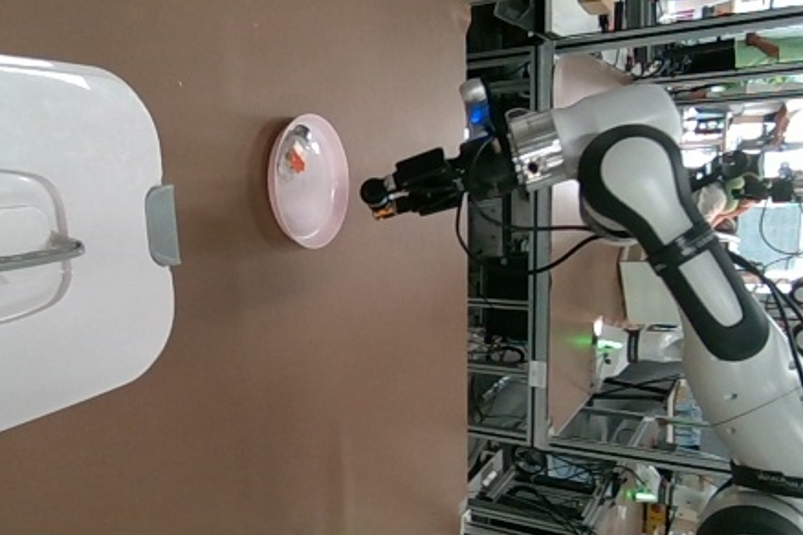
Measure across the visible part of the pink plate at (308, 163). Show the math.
Real size ≈ 17.9 cm
Edge pixels: (308, 114), (308, 246)
Size in pixels = 246 − 114 = 132 px
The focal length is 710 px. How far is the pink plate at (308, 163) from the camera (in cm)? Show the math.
Depth = focal length × real size ÷ size in pixels = 710 × 17.9 ÷ 132 = 96.3 cm
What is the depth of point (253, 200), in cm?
90.6
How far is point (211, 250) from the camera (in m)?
0.84
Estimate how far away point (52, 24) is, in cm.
64.2
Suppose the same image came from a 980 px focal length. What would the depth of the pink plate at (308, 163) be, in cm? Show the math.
Depth = focal length × real size ÷ size in pixels = 980 × 17.9 ÷ 132 = 132.9 cm
